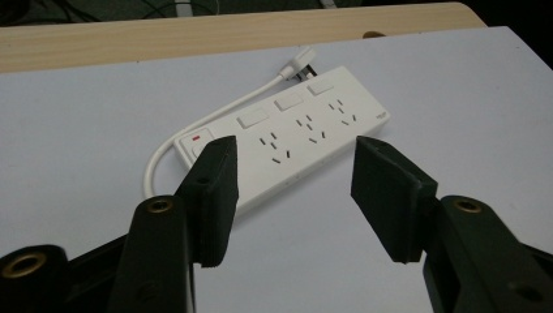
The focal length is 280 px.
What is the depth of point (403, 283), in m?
0.244
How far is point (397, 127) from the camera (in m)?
0.329
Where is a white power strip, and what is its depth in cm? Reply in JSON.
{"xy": [301, 125], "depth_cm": 28.0}
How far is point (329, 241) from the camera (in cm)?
25.1
